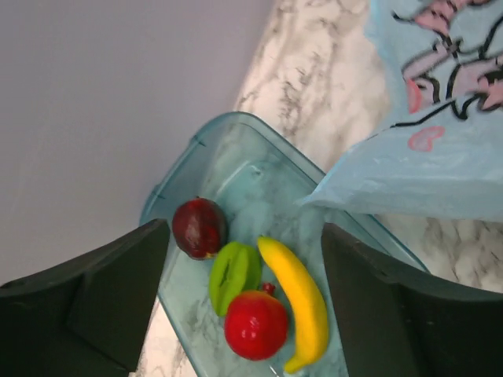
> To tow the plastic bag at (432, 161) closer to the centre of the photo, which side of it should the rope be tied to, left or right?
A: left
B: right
A: left
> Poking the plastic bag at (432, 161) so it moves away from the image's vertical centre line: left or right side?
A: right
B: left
B: left
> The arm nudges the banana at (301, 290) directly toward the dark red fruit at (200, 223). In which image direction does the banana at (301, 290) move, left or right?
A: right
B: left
B: left
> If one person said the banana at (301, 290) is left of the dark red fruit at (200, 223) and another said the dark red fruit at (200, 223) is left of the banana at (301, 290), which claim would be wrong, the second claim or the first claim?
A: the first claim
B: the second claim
A: the first claim
